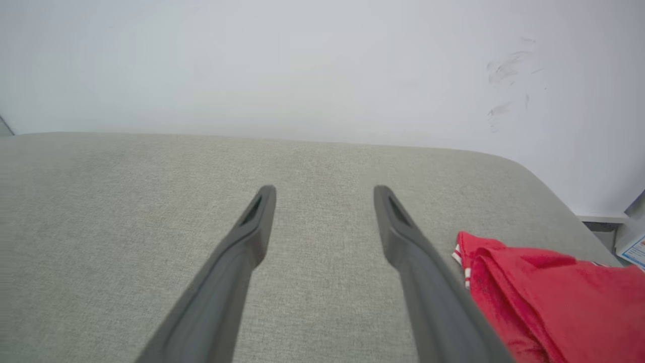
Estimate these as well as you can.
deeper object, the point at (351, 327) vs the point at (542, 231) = The point at (542, 231).
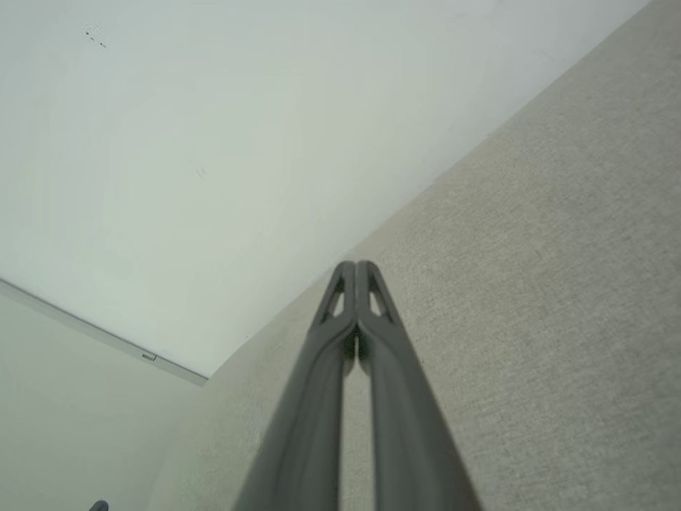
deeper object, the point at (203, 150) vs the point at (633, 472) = The point at (203, 150).
